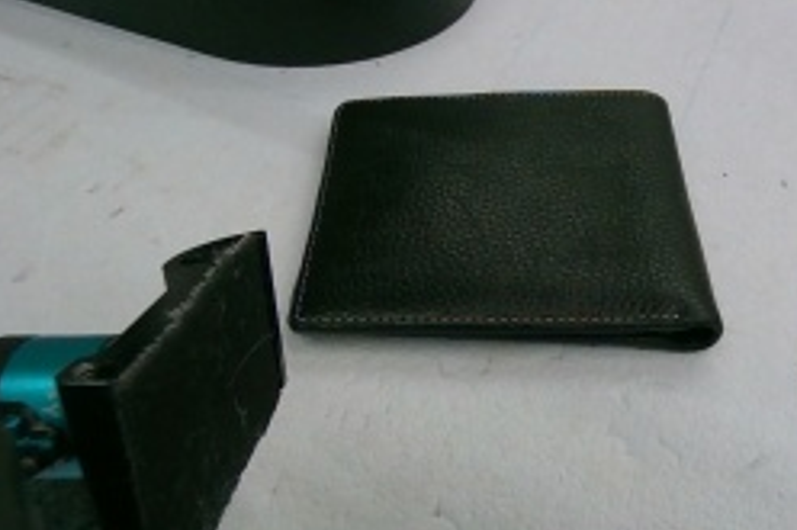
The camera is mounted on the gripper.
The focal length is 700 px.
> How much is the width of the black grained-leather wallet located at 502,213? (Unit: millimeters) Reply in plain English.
Side to side, the width of the black grained-leather wallet located at 502,213 is about 111 millimeters.
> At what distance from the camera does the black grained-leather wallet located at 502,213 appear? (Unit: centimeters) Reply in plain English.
From where the picture was taken, the black grained-leather wallet located at 502,213 is about 20.2 centimeters away.
